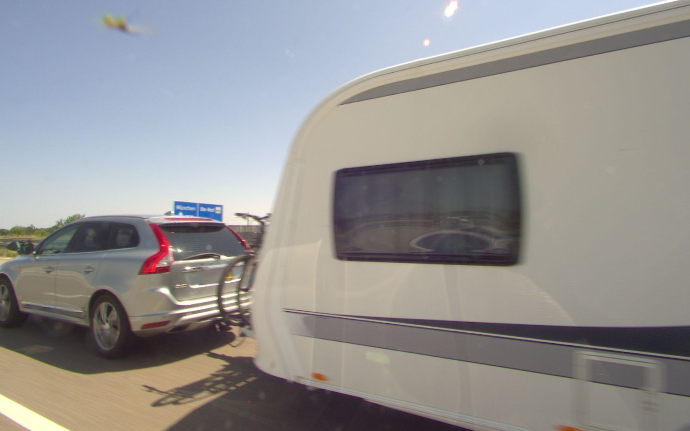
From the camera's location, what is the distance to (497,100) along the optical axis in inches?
89.2

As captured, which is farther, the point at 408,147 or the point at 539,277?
the point at 408,147

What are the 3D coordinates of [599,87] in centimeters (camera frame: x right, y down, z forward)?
(126, -61, 203)

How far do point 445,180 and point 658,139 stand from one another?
99 cm

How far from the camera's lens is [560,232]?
217 cm

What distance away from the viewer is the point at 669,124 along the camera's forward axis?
6.11ft

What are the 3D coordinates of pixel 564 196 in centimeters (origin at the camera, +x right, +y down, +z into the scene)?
(116, -10, 216)

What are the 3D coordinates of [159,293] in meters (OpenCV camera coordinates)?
(-1.87, 0.76, 3.95)

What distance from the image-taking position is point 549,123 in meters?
2.14

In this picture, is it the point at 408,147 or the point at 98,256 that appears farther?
the point at 98,256

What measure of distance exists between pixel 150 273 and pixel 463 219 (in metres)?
3.27

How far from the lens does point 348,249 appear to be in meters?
3.50

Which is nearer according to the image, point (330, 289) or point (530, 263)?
point (530, 263)

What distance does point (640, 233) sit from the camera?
6.63 feet

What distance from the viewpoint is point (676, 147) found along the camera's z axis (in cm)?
185

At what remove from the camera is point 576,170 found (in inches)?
84.6

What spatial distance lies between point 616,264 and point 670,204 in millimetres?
366

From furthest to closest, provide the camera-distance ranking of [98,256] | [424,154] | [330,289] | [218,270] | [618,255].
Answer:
[98,256] → [218,270] → [330,289] → [424,154] → [618,255]

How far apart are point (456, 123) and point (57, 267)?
211 inches

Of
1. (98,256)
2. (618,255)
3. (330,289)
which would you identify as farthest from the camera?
(98,256)

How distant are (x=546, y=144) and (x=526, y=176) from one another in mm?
197

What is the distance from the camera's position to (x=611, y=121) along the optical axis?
6.60 feet

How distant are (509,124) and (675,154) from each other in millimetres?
734
